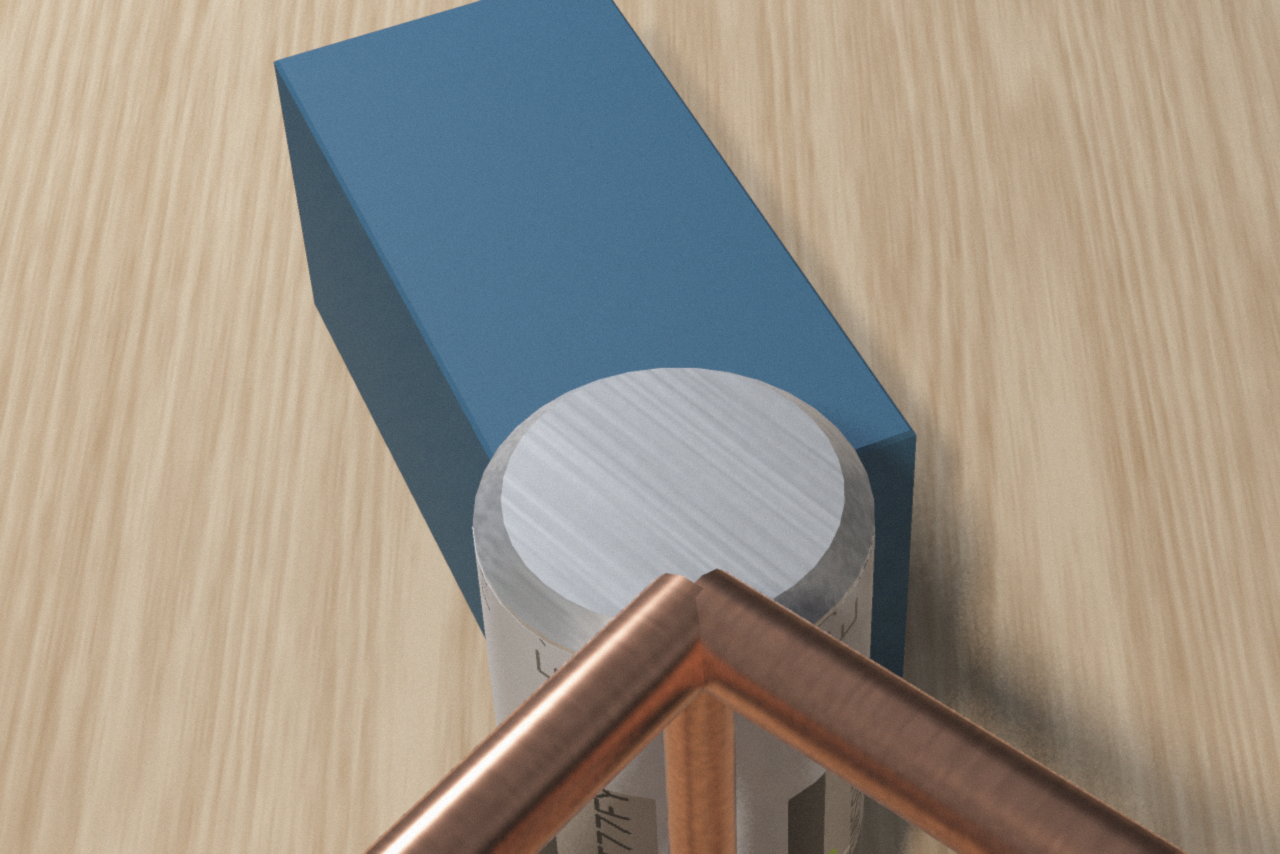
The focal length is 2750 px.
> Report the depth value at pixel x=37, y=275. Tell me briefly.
Estimated at 23.2 in.
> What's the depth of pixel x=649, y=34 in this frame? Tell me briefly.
Estimated at 25.1 in.
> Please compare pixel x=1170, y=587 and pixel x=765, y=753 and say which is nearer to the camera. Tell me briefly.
Pixel x=765, y=753, by the look of it.
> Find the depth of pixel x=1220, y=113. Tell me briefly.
The camera is 24.1 in from pixel x=1220, y=113.
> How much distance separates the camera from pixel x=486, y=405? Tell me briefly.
Somewhere near 18.3 in.
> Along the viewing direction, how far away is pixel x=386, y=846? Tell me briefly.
10.4 in, roughly.
